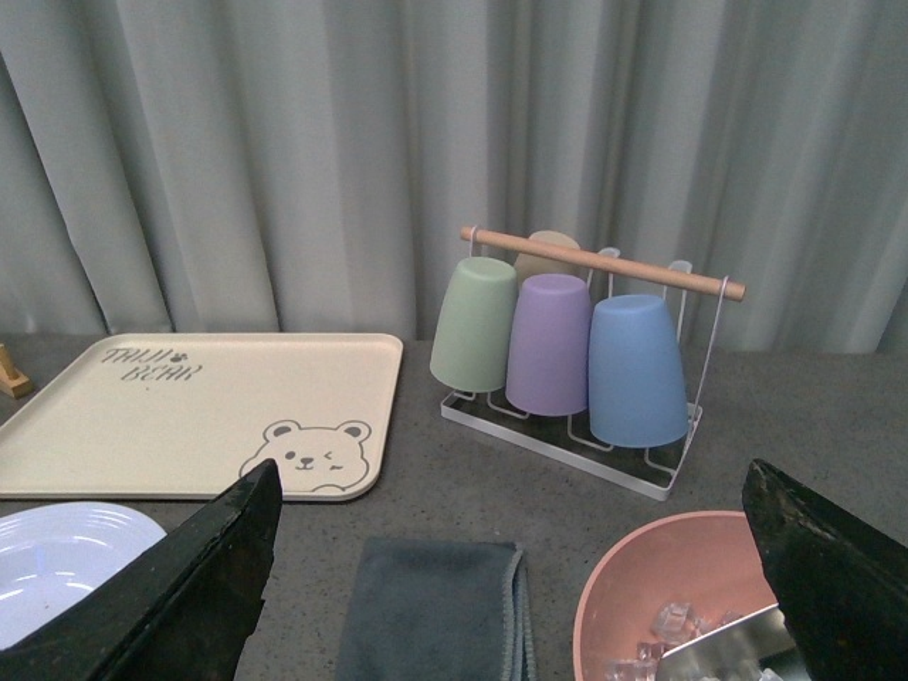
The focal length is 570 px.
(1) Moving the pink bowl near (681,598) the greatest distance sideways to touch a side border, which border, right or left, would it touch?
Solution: left
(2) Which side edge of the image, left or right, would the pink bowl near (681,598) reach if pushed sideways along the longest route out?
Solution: left
